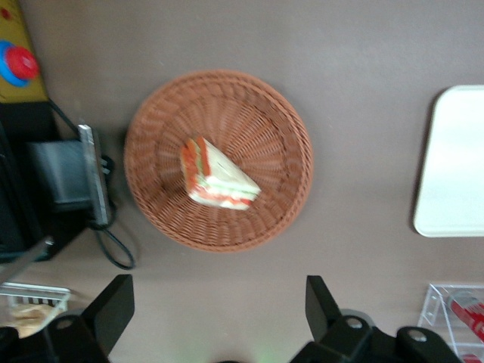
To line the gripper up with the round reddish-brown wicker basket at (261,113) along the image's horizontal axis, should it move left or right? right
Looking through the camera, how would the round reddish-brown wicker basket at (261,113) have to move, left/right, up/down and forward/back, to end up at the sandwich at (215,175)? left by 66 millimetres; down by 103 millimetres; back by 76 millimetres
